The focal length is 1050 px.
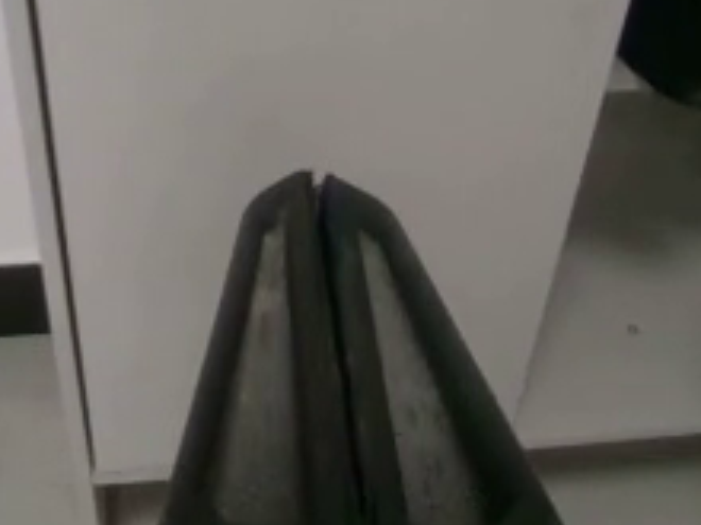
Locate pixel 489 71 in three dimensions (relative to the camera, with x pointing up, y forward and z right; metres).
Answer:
(0.087, 0.481, 0.061)

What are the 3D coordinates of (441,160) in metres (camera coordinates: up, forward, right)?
(0.049, 0.507, 0.042)

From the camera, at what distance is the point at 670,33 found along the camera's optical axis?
601 mm

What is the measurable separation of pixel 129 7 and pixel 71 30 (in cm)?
2.5

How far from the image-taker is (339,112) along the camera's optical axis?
0.47 m

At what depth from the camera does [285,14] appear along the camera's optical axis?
1.427ft

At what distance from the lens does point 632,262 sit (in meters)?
0.82

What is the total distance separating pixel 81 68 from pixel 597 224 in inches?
20.63

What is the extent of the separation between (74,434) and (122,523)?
0.688ft

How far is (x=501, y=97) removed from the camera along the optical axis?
0.49 metres

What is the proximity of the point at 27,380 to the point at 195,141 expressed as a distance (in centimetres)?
47.6

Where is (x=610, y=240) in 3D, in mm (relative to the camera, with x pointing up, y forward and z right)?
(18, 838, 198)

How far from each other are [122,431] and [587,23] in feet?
1.07

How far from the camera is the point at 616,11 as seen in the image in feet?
1.57

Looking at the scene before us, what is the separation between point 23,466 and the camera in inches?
31.75

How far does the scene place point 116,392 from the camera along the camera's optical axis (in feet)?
1.83

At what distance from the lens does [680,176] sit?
891mm
